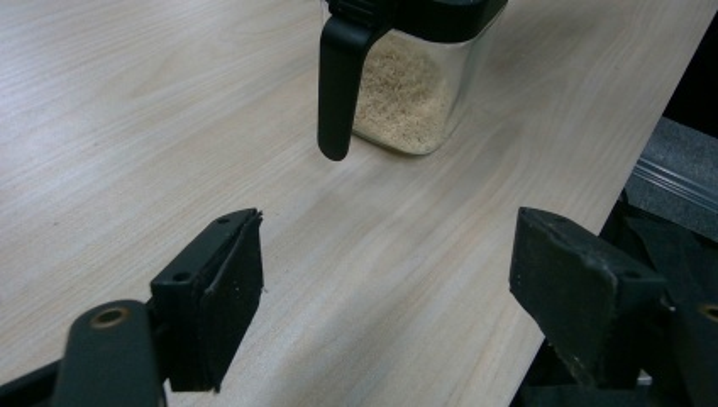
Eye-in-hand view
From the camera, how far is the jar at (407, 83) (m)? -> 0.165 metres
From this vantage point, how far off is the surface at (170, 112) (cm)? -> 20.7 centimetres
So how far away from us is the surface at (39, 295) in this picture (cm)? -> 14.0 centimetres
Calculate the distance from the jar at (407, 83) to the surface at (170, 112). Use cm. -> 13.5 centimetres
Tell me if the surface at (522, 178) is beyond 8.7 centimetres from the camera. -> Yes
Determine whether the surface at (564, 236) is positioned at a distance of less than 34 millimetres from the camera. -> No
